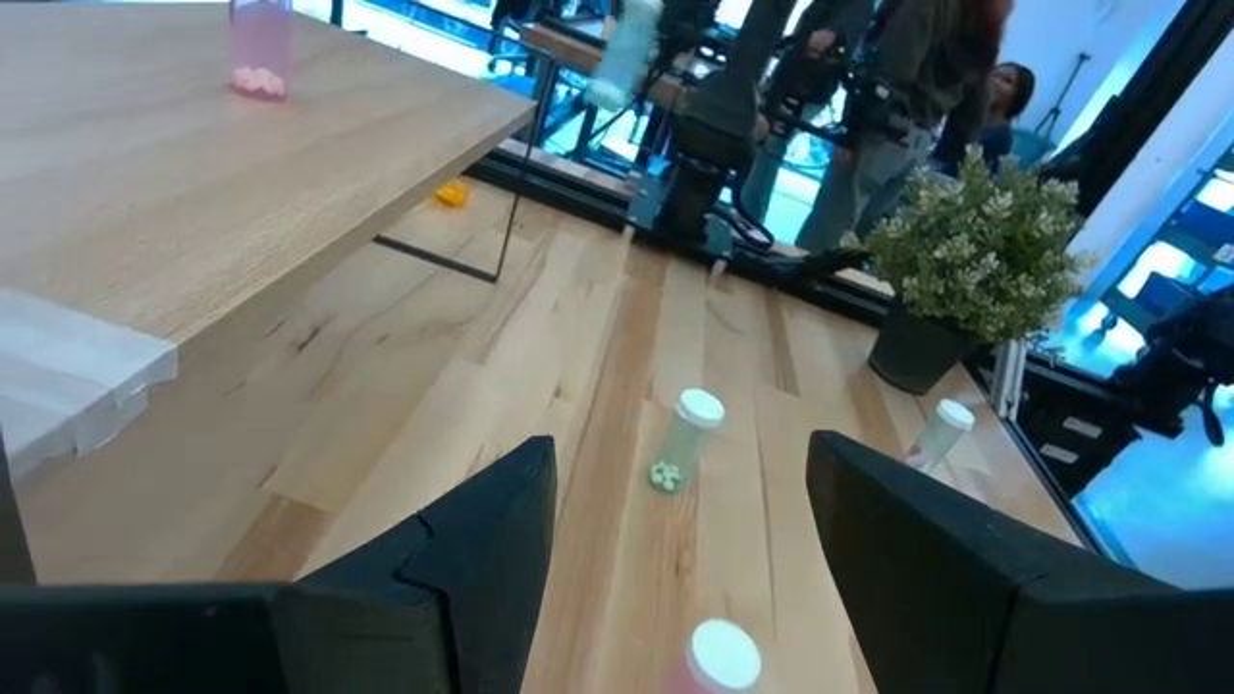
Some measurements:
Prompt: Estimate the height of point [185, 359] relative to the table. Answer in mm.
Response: Around 145 millimeters.

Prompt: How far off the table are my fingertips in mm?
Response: Around 184 millimeters.

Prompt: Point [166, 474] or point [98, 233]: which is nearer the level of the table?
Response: Point [166, 474].

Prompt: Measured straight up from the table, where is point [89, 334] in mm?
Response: Around 149 millimeters.

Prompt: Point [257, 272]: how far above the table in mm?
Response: Around 149 millimeters.

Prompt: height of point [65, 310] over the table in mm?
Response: Around 149 millimeters.

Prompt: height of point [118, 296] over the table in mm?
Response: Around 149 millimeters.

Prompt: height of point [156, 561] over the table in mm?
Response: Around 0 millimeters.

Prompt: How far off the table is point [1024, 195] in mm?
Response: Around 204 millimeters.

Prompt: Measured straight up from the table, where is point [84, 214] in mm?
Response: Around 149 millimeters.

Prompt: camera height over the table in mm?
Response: Around 251 millimeters.

